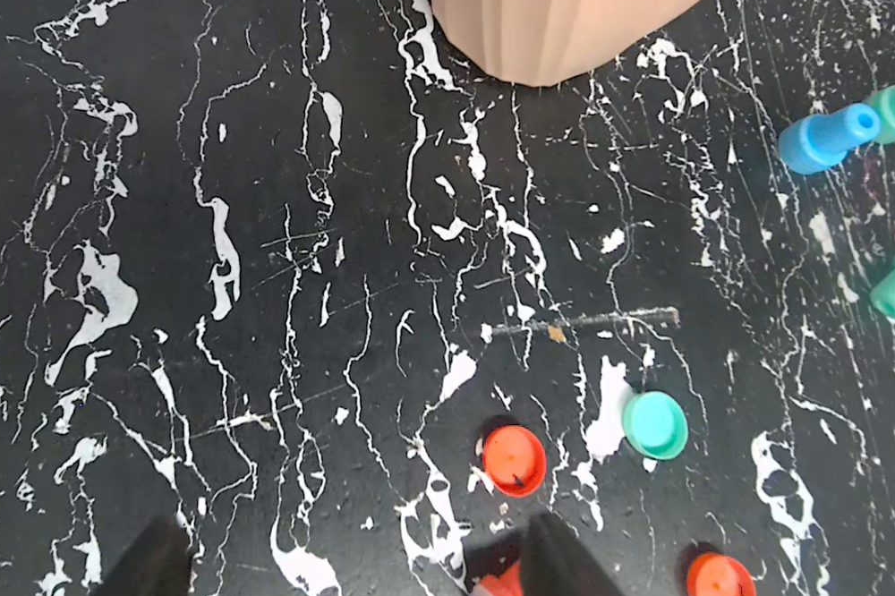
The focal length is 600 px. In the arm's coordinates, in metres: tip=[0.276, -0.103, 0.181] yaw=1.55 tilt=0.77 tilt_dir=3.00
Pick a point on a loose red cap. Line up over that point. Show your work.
Loose red cap: at (514, 457)
Going straight down, the gripper lands at: (316, 457)
Error right in the picture ≈ 0.084 m
Error up in the picture ≈ -0.001 m
Picture right, in the arm's axes = (cos(yaw), sin(yaw)) = (cos(1.55), sin(1.55)) = (0.021, 1.000)
Picture up, in the arm's axes = (-sin(yaw), cos(yaw)) = (-1.000, 0.021)
Move = error right × picture right + error up × picture up = 0.084 × (0.021, 1.000) + (-0.001) × (-1.000, 0.021) = (0.003, 0.084) m
Goal = tip + move = (0.276, -0.103) + (0.003, 0.084) = (0.279, -0.019) m
Length of the move = √(0.003² + 0.084²) = 0.084 m
Already lined up (within 0.02 m)? 0.084 ≥ 0.02, so no
